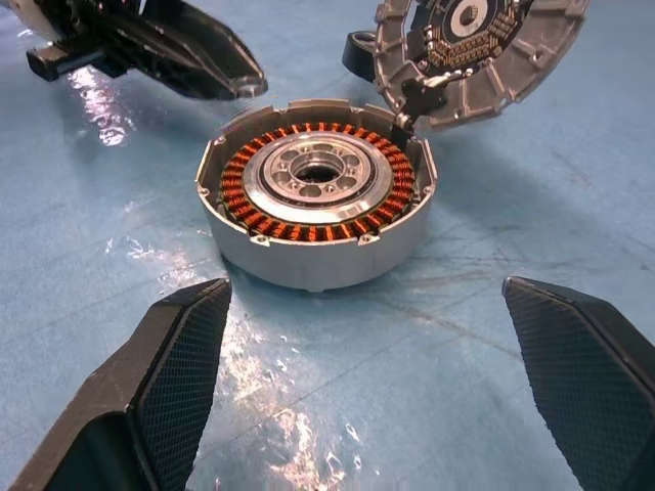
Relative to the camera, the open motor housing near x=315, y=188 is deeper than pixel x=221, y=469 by 4.5 centimeters.
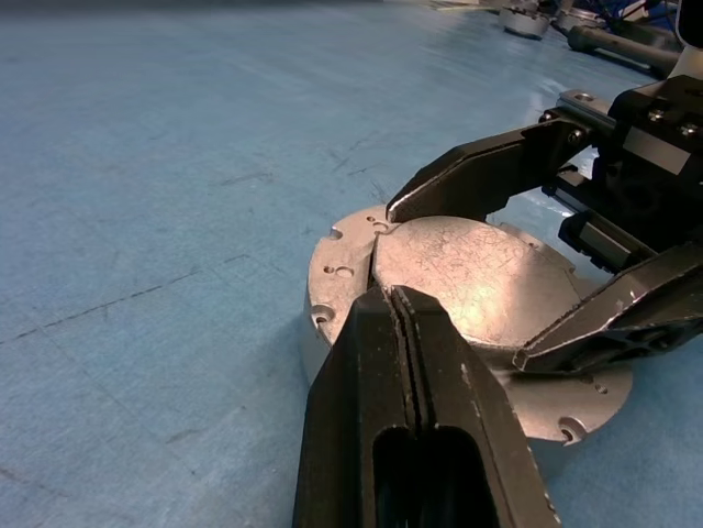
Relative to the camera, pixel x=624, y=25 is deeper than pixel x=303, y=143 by 53.5 centimeters.
